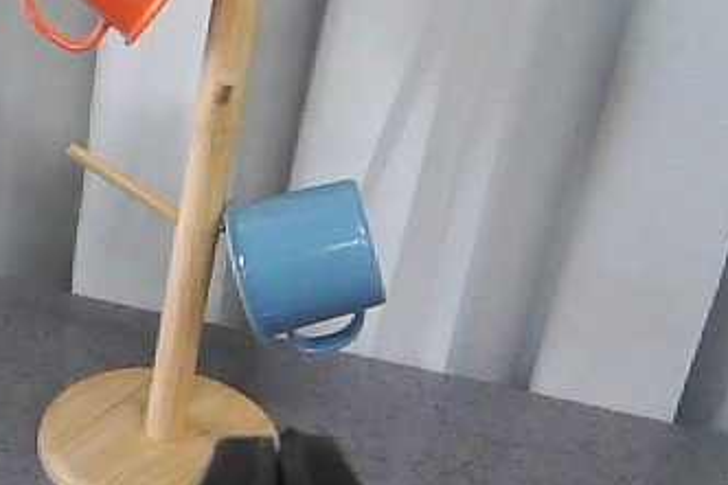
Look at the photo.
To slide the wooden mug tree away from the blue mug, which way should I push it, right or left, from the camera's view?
left
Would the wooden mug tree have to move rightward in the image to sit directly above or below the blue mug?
yes
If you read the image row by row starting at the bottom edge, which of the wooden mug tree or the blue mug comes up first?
the wooden mug tree
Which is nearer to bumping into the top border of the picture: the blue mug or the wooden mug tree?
the blue mug
